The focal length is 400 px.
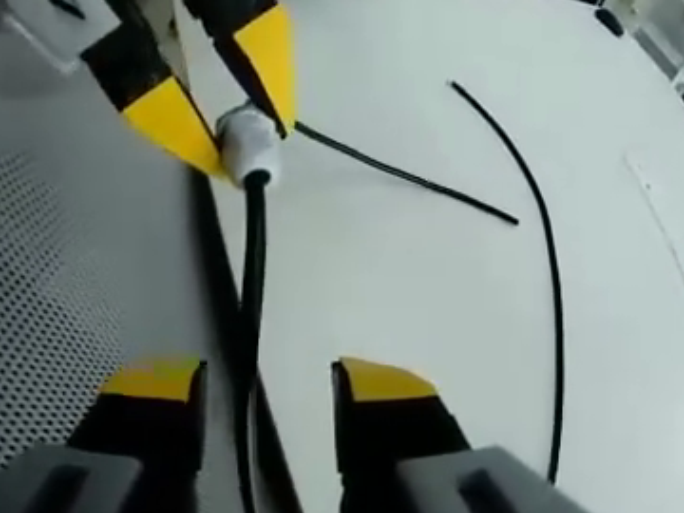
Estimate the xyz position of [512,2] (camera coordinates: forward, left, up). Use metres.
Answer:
(0.619, -0.357, 0.467)

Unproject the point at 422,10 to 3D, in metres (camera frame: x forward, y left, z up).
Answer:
(0.506, -0.134, 0.354)

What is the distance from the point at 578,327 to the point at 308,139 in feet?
1.047

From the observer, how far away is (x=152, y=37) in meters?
0.098

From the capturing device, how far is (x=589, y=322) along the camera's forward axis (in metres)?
0.347

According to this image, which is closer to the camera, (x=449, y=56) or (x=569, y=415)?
(x=569, y=415)

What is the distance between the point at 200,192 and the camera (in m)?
0.309

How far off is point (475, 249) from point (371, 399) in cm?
28.1

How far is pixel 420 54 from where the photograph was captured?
0.451 metres

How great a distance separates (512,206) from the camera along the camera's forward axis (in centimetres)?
38.0

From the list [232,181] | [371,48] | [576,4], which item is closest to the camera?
[232,181]

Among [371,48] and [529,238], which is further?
[371,48]

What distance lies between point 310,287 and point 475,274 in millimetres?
145

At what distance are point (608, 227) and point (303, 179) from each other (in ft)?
1.222

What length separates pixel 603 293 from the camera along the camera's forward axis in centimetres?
36.7

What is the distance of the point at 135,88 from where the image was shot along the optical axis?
10.0 cm

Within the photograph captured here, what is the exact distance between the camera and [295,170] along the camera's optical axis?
0.332m

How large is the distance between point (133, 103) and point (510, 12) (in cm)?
73.6

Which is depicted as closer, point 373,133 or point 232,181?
point 232,181

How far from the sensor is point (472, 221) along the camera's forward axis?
1.173 ft

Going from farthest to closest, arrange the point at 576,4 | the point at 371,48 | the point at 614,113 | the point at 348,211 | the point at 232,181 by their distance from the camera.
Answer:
the point at 576,4
the point at 614,113
the point at 371,48
the point at 348,211
the point at 232,181

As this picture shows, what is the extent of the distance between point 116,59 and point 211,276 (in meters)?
0.207

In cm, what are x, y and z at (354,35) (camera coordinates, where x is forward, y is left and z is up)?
(43.5, -2.2, 26.6)
